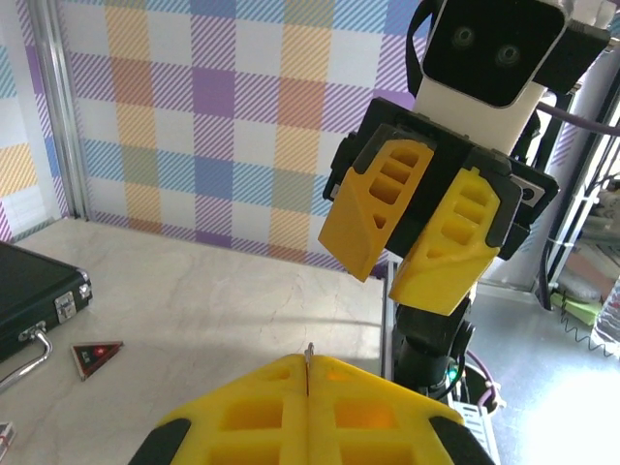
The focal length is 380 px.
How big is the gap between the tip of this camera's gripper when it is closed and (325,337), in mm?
505

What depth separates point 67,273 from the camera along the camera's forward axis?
0.550 m

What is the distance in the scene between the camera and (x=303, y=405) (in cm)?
6.8

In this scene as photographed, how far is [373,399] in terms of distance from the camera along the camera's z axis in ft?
0.234

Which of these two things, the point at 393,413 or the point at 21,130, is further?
the point at 21,130

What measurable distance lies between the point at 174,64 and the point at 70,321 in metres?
0.502

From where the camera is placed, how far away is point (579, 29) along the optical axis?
0.430ft

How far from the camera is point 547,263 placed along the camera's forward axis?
706 millimetres

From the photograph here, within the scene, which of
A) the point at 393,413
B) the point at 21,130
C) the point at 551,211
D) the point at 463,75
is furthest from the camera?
the point at 21,130

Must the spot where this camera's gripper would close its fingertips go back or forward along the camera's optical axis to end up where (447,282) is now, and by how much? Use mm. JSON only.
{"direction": "forward", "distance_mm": 39}

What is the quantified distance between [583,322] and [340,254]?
726 mm

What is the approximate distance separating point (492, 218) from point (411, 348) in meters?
0.365

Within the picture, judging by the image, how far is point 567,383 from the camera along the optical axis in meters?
0.546

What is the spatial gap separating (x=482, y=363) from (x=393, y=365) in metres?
0.135

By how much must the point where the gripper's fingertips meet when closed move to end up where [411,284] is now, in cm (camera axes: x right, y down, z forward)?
(3.5, -1.8, 3.4)

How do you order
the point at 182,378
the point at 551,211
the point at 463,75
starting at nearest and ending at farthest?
1. the point at 463,75
2. the point at 182,378
3. the point at 551,211

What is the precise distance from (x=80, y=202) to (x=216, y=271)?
16.95 inches

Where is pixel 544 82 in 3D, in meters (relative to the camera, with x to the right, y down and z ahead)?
(0.095, -0.060, 0.149)

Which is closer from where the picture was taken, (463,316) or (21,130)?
(463,316)

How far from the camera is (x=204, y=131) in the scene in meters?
0.782

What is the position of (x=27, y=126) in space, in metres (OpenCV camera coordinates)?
(-0.556, -0.216, 0.756)

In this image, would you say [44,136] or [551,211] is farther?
[44,136]

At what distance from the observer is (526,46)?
0.456 feet

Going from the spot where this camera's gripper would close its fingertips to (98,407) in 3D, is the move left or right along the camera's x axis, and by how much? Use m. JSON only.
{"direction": "left", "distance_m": 0.239}

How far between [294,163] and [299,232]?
0.499 ft

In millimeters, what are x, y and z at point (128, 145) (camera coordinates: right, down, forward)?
(-387, -194, 832)

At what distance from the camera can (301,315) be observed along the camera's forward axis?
0.625 m
